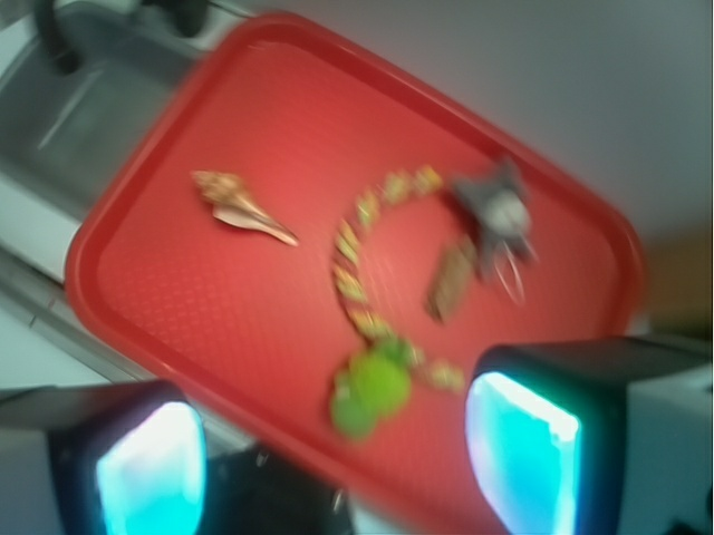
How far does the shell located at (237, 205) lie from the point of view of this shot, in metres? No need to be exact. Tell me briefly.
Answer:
Roughly 0.25 metres from the viewpoint.
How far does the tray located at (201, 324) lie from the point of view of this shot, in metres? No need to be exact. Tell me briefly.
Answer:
Roughly 0.26 metres from the viewpoint.
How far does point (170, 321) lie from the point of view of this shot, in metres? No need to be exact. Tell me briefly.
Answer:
Roughly 0.26 metres from the viewpoint.
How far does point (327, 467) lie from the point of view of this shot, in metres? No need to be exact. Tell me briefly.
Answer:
Roughly 0.25 metres from the viewpoint.
